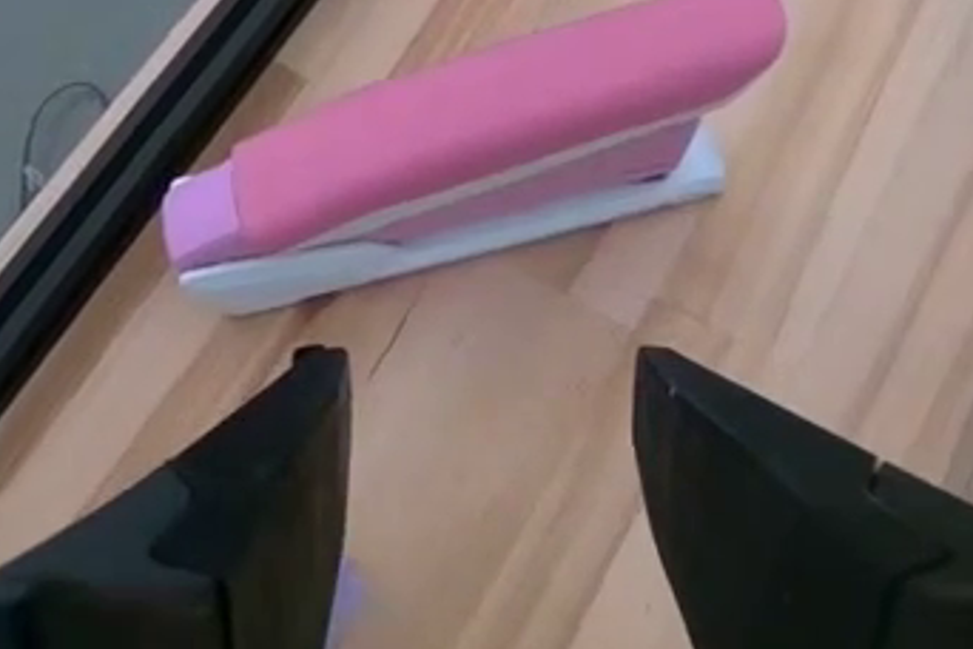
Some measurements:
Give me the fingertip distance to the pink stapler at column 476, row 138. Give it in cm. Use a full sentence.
From the fingertips, the distance to the pink stapler at column 476, row 138 comes to 13.0 cm.
